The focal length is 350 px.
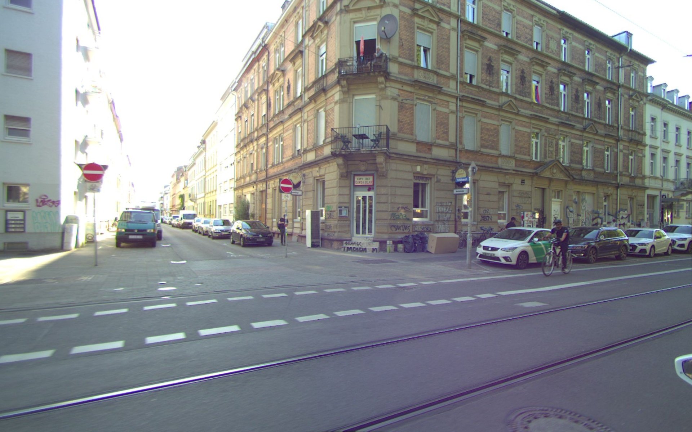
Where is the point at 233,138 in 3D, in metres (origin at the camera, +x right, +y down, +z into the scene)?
(-12.83, -8.62, 39.45)

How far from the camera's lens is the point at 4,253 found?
13.4 meters

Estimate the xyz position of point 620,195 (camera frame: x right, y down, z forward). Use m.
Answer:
(22.63, -1.85, 29.52)

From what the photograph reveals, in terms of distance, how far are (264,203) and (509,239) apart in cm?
2053

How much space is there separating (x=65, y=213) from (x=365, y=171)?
14.5 m

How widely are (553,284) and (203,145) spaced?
5856 cm

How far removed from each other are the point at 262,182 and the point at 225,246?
12.0 meters

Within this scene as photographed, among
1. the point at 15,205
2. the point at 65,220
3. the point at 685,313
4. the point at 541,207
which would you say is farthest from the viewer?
the point at 541,207

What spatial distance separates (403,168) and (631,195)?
82.2 ft

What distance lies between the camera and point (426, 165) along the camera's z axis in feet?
61.3

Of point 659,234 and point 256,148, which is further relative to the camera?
point 256,148

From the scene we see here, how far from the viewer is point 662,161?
34.3 meters

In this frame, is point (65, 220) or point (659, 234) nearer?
point (65, 220)

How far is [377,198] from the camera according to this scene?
17500 millimetres

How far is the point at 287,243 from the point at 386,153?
721 cm

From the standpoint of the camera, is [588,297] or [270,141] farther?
[270,141]

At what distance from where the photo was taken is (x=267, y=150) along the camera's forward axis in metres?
28.6

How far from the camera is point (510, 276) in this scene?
10.1 m

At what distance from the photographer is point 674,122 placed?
35436mm

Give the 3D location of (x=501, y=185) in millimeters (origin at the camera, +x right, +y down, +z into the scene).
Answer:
(9720, -2014, 22541)

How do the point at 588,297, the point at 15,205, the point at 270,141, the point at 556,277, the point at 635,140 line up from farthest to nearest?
the point at 635,140
the point at 270,141
the point at 15,205
the point at 556,277
the point at 588,297

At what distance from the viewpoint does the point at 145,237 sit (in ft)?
59.4

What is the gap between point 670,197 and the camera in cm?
3216
